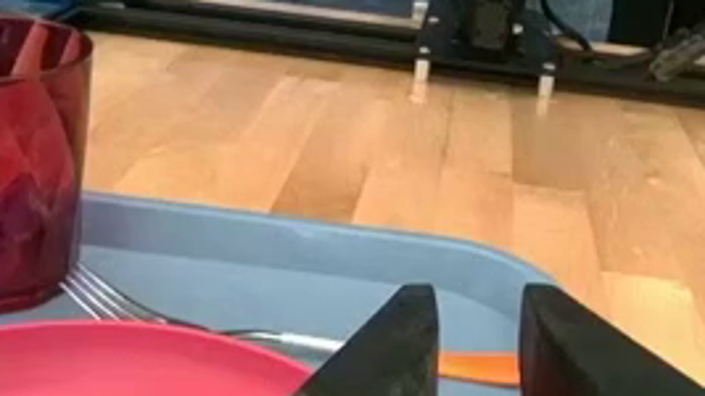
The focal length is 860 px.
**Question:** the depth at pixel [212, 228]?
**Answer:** 43.4 centimeters

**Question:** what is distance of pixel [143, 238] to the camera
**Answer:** 43.6 centimeters

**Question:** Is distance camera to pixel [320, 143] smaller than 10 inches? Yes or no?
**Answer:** no

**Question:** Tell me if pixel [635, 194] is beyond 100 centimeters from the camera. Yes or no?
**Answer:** no

